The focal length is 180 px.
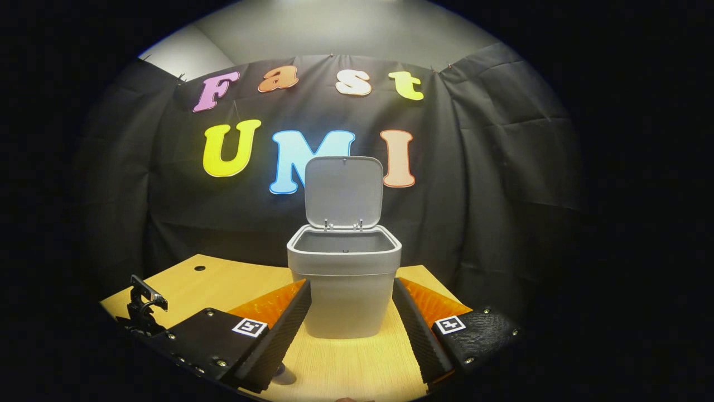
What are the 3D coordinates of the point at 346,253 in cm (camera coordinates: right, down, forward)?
(-1.2, 8.3, 26.1)

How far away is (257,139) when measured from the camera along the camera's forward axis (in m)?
0.63

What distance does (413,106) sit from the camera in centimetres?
73.2

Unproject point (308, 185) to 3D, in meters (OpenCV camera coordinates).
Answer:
(-0.111, -0.057, 0.422)

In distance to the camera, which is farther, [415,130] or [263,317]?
[415,130]

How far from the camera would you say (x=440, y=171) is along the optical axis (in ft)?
2.44

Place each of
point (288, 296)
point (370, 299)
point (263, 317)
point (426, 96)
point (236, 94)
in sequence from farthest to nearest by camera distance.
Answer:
point (426, 96) → point (236, 94) → point (370, 299) → point (288, 296) → point (263, 317)

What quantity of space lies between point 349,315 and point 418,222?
0.60 m

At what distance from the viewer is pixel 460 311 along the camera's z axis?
0.248 feet

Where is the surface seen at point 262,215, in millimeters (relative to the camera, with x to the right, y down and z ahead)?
(-378, 47, 663)

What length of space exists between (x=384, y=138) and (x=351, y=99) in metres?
0.27

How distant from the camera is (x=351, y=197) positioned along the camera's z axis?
446 millimetres

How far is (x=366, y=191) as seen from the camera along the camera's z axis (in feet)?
1.47

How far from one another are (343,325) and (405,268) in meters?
0.53

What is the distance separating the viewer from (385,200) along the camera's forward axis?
73.9 cm

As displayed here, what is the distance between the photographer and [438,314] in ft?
0.26

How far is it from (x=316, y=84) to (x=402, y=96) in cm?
43.4

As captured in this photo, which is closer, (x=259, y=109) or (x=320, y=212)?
(x=320, y=212)

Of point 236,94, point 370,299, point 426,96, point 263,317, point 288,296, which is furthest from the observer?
point 426,96

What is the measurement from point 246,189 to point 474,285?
1.17 meters

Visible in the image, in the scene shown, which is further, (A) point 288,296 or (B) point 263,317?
(A) point 288,296

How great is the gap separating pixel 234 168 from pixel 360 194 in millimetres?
570

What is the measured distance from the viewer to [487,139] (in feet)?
2.00
